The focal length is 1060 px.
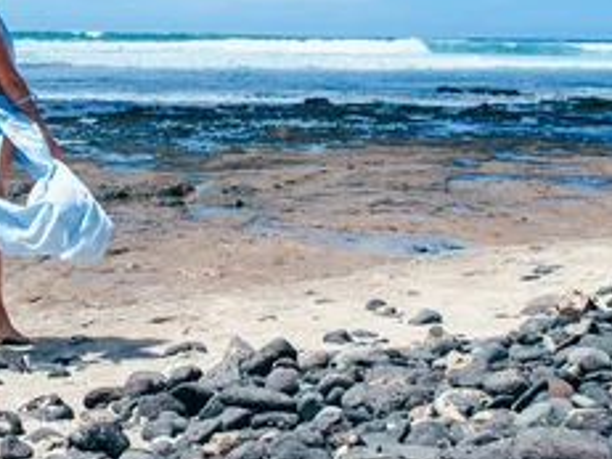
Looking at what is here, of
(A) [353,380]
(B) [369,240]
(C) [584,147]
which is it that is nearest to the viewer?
(A) [353,380]

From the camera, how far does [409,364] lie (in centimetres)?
475

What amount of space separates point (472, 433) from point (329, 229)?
217 inches

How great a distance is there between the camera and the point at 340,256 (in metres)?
7.99

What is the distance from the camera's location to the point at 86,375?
476 cm

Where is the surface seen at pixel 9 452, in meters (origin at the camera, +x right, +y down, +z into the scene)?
(-1.02, 0.77, 3.62)

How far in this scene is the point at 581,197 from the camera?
37.1ft

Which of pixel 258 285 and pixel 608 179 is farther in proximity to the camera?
pixel 608 179

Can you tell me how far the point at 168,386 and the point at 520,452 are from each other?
165cm

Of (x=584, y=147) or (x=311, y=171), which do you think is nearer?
(x=311, y=171)

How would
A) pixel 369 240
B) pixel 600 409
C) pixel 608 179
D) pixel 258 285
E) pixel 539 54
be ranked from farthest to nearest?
pixel 539 54, pixel 608 179, pixel 369 240, pixel 258 285, pixel 600 409

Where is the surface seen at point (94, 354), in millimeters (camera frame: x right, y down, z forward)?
(-1029, 606, 5127)

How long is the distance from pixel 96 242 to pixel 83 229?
0.32 ft

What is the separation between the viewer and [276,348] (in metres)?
4.67

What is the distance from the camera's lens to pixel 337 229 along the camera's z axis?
358 inches

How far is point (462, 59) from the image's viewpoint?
195 ft

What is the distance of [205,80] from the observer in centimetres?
3380

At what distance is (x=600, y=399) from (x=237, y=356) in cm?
154

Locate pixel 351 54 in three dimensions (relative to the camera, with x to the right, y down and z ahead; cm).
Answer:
(245, -962, 5847)

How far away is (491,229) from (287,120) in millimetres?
10881

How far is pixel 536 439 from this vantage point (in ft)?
10.2

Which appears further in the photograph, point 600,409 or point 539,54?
point 539,54

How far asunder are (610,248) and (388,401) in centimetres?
466
